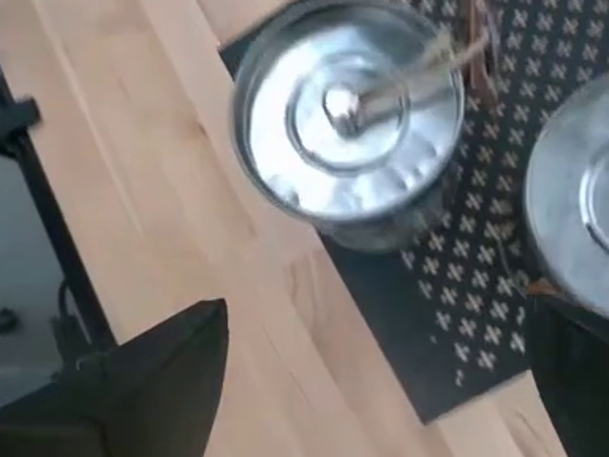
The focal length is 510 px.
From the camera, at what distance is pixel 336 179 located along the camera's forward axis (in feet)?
0.541

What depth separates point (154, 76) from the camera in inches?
17.77

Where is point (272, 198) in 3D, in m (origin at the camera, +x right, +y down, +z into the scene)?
(-0.010, -0.010, 0.164)

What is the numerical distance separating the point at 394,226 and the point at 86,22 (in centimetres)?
42.0

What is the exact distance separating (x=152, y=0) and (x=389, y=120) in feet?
1.244

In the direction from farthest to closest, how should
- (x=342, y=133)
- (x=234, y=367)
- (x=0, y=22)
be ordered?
(x=0, y=22) → (x=234, y=367) → (x=342, y=133)

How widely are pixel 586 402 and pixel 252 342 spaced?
334 mm

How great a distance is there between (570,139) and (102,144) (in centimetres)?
40.5

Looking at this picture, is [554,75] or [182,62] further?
[182,62]

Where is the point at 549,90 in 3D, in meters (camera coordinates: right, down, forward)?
(0.114, -0.064, 0.230)

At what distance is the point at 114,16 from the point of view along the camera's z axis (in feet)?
1.544

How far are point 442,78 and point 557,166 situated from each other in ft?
0.144

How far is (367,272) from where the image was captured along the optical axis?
24.3 cm

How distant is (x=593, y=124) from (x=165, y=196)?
352 millimetres

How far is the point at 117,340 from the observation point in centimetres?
43.2

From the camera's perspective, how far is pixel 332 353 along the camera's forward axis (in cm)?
38.0

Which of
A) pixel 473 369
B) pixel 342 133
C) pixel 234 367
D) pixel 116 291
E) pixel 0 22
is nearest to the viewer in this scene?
pixel 342 133

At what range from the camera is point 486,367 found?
0.224m

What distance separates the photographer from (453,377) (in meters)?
0.227

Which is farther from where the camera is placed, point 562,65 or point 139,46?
point 139,46

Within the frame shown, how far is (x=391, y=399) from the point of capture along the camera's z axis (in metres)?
0.364

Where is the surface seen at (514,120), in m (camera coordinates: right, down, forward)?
(0.098, -0.050, 0.232)

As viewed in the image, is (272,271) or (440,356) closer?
(440,356)
